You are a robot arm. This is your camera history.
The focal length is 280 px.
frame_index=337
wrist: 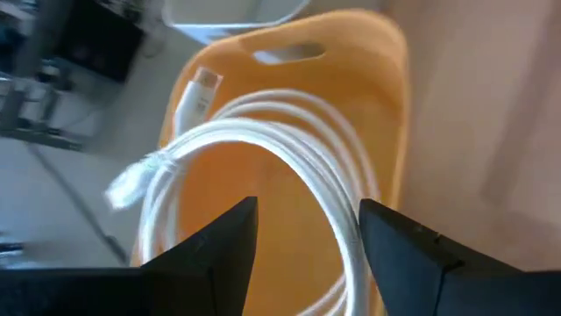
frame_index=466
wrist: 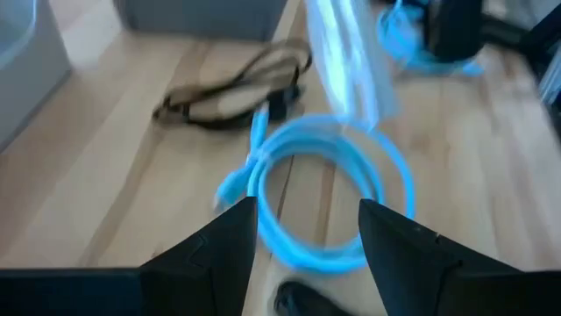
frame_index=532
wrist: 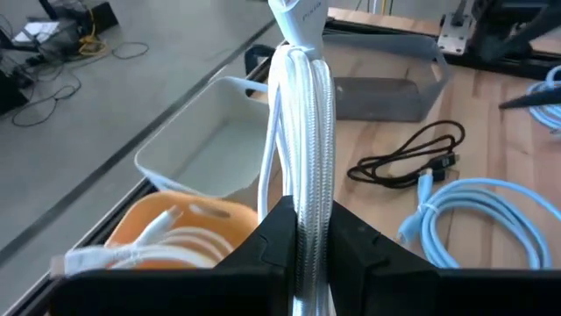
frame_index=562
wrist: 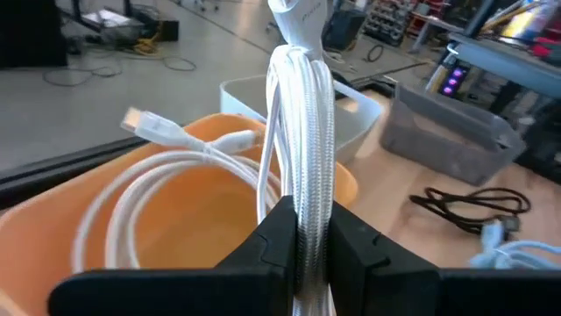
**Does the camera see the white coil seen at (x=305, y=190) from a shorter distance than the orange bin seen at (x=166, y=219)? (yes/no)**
yes

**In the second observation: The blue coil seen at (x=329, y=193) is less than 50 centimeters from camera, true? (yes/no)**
yes

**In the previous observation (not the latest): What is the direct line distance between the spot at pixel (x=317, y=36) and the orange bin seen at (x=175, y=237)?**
24 centimeters

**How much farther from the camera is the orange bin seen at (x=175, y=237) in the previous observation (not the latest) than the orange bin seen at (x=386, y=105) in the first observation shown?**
10 centimeters

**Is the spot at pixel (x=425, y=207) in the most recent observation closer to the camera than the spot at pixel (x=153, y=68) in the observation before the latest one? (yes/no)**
yes

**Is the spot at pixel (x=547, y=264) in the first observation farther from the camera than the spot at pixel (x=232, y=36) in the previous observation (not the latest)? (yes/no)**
no

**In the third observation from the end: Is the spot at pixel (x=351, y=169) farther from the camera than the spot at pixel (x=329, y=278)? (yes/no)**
yes

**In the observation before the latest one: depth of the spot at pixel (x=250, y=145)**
44 centimeters

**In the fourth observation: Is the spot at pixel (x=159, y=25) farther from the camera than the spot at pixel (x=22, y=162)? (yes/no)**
yes

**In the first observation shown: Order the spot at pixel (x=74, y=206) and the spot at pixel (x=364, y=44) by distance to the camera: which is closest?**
the spot at pixel (x=364, y=44)

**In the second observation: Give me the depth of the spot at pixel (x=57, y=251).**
20 centimeters

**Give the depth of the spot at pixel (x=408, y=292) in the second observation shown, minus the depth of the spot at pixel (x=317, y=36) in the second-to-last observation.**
-4 centimeters

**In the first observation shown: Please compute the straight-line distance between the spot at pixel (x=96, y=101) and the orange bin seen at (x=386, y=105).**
287 centimeters

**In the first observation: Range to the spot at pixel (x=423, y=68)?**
18 centimeters

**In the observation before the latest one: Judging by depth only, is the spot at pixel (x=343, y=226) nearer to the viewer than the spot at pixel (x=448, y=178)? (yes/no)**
yes

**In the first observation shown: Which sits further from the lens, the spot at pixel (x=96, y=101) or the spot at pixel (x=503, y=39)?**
the spot at pixel (x=96, y=101)

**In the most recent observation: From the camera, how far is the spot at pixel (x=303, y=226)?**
8 centimeters

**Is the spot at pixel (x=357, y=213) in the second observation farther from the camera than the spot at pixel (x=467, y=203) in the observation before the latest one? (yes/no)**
no

